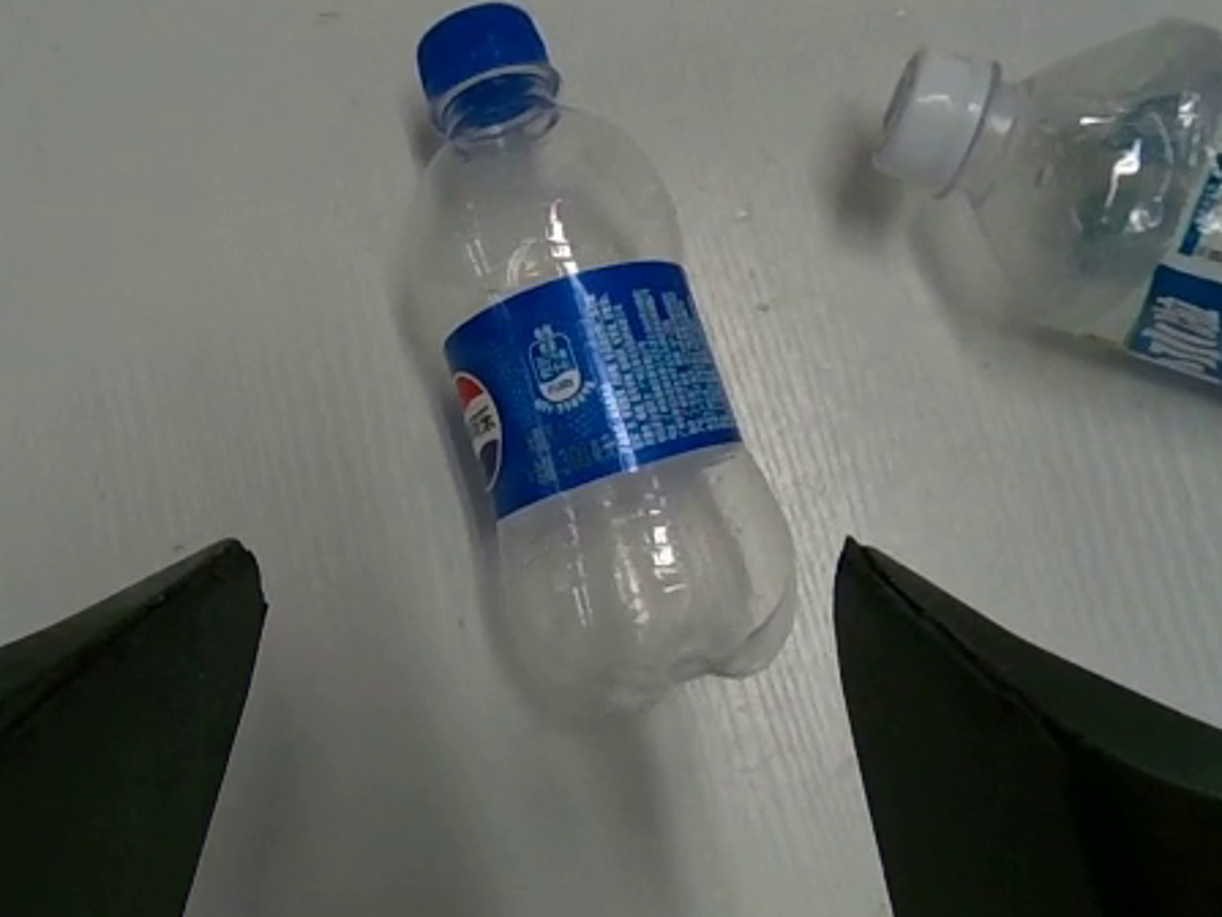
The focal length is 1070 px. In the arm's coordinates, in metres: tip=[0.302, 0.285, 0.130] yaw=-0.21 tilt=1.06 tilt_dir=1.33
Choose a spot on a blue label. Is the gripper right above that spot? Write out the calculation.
Blue label: at (585, 377)
Going straight down, the gripper lands at: (545, 591)
Error right in the image ≈ 0.007 m
Error up in the image ≈ 0.041 m
Image right, in the arm's axes = (cos(yaw), sin(yaw)) = (cos(-0.21), sin(-0.21)) = (0.978, -0.208)
Image up, in the arm's axes = (-sin(yaw), cos(yaw)) = (0.208, 0.978)
Move = error right × image right + error up × image up = 0.007 × (0.978, -0.208) + 0.041 × (0.208, 0.978) = (0.015, 0.039) m
New position = tip + move = (0.302, 0.285) + (0.015, 0.039) = (0.317, 0.324) m
Length of the move = √(0.015² + 0.039²) = 0.042 m
Lined up (within 0.02 m)? 0.042 ≥ 0.02, so no
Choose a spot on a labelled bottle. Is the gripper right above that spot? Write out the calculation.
Labelled bottle: at (647, 555)
Going straight down, the gripper lands at: (545, 591)
Error right in the image ≈ 0.020 m
Error up in the image ≈ 0.007 m
Image right, in the arm's axes = (cos(yaw), sin(yaw)) = (cos(-0.21), sin(-0.21)) = (0.978, -0.208)
Image up, in the arm's axes = (-sin(yaw), cos(yaw)) = (0.208, 0.978)
Move = error right × image right + error up × image up = 0.020 × (0.978, -0.208) + 0.007 × (0.208, 0.978) = (0.021, 0.003) m
New position = tip + move = (0.302, 0.285) + (0.021, 0.003) = (0.323, 0.288) m
Length of the move = √(0.021² + 0.003²) = 0.021 m
Lined up (within 0.02 m)? 0.021 ≥ 0.02, so no
